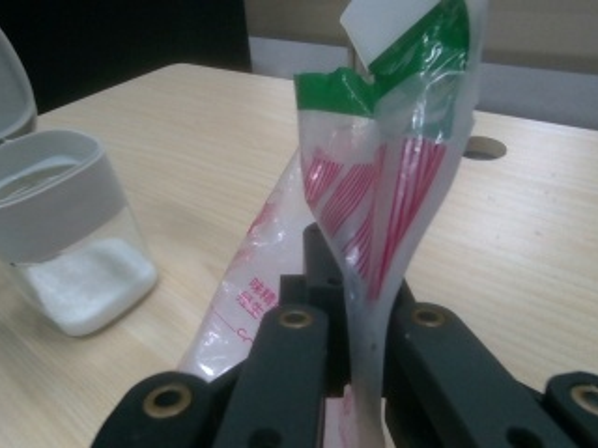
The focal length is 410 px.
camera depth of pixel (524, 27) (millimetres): 1418
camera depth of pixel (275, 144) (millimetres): 436
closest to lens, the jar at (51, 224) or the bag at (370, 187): bag
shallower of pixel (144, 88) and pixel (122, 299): pixel (122, 299)
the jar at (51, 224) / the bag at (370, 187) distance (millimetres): 183
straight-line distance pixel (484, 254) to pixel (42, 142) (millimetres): 295
